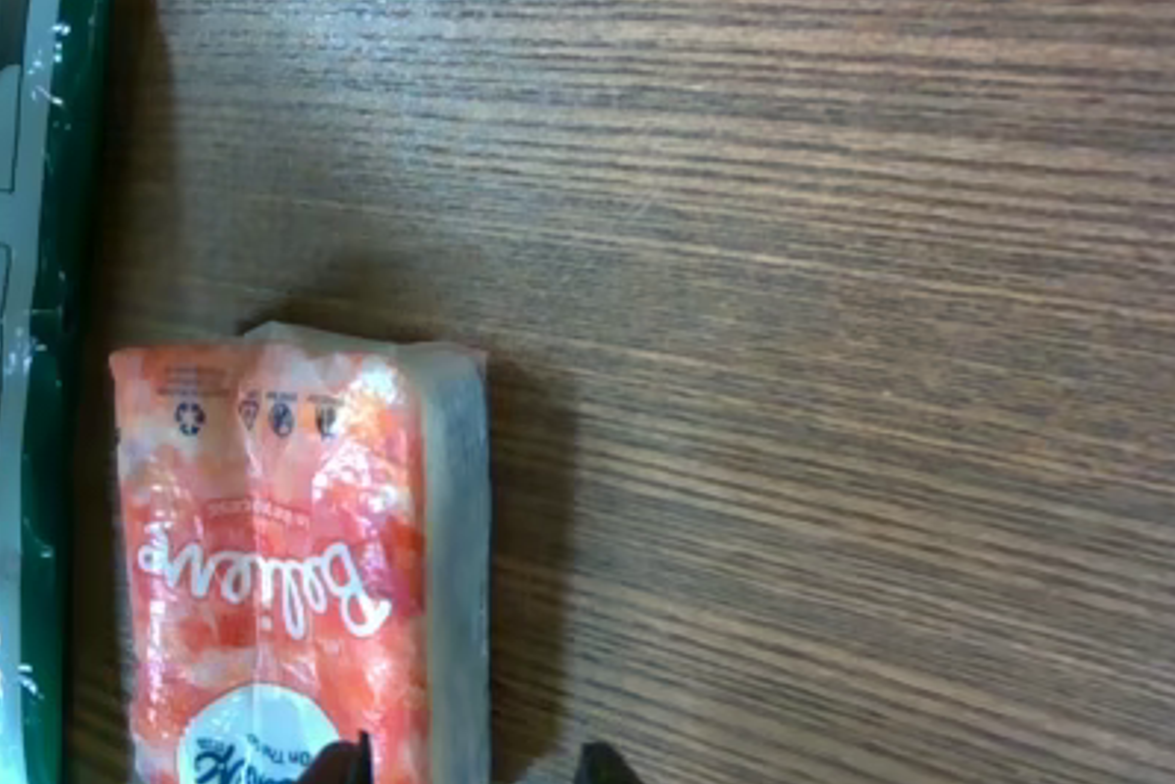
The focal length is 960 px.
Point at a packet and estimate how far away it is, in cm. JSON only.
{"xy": [307, 502], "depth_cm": 12.6}
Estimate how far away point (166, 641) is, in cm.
13.9
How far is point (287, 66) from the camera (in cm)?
14.9
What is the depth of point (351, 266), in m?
0.149
